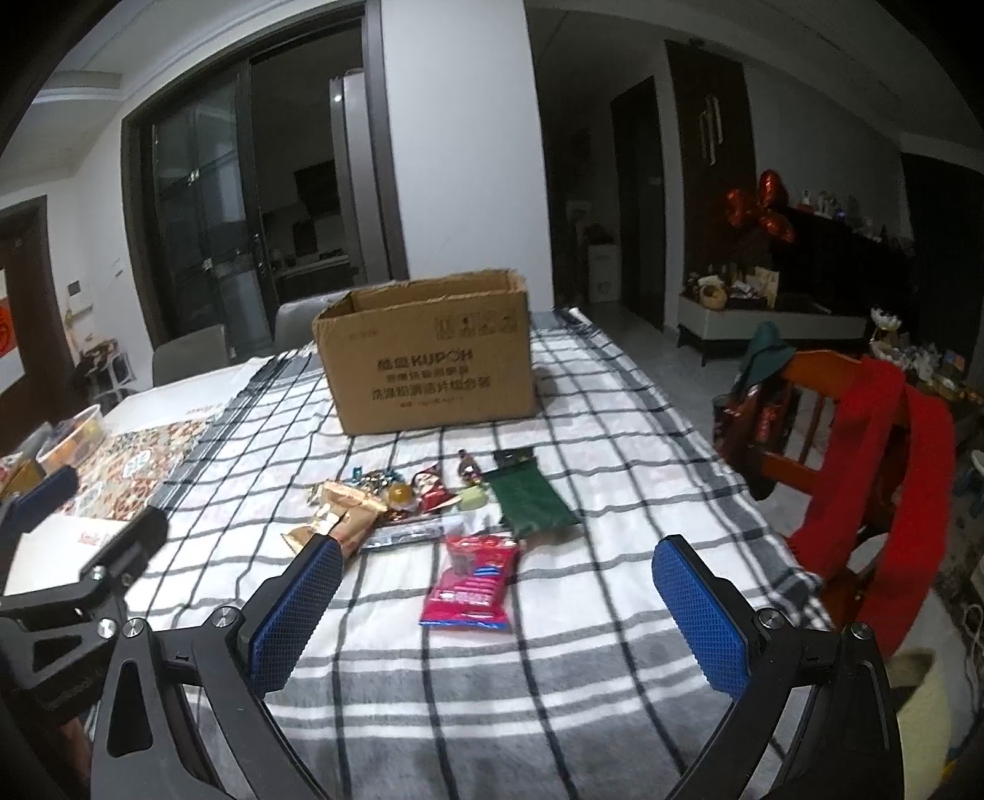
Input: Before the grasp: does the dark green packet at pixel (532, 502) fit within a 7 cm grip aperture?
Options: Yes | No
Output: Yes
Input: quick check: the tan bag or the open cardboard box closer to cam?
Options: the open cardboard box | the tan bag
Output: the tan bag
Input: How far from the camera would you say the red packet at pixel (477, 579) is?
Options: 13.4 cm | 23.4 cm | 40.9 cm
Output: 23.4 cm
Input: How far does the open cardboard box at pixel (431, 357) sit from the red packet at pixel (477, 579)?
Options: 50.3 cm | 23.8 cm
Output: 23.8 cm
